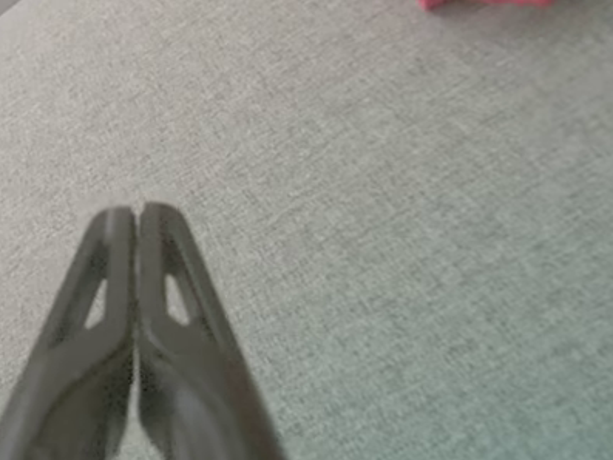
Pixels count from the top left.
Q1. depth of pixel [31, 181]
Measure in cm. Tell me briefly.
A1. The camera sees pixel [31, 181] at a depth of 26.6 centimetres.

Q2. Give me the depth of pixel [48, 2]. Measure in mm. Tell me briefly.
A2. Looking through the camera, pixel [48, 2] is about 381 millimetres away.

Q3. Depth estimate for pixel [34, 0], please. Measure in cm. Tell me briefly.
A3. Pixel [34, 0] sits 40.3 centimetres from the camera.

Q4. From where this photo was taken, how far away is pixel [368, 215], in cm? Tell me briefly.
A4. Relative to the camera, pixel [368, 215] sits at a depth of 20.0 centimetres.

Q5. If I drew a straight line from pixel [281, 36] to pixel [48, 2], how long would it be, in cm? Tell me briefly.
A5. In the real scene, pixel [281, 36] and pixel [48, 2] are separated by 18.7 centimetres, point to point.

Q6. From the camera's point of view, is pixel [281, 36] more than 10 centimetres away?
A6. Yes

